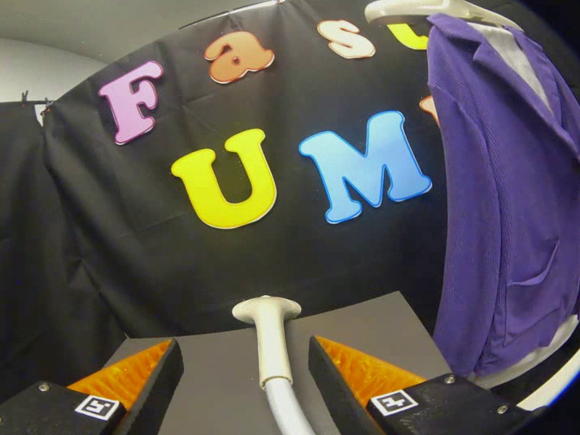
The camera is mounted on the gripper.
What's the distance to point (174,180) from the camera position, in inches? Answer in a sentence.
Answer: The z-distance from the camera to point (174,180) is 30.9 inches.
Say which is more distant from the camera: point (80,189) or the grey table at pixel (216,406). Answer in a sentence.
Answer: Ranking point (80,189) and the grey table at pixel (216,406) by depth, the farther comes out as point (80,189).
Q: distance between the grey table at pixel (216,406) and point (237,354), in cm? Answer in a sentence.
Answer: The direct distance between the grey table at pixel (216,406) and point (237,354) works out to 10.3 centimeters.
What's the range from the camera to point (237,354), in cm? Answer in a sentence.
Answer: In camera coordinates, point (237,354) has a depth of 31.9 centimeters.
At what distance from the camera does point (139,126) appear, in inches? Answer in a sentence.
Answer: In camera coordinates, point (139,126) has a depth of 29.7 inches.
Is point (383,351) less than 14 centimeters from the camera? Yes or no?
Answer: no
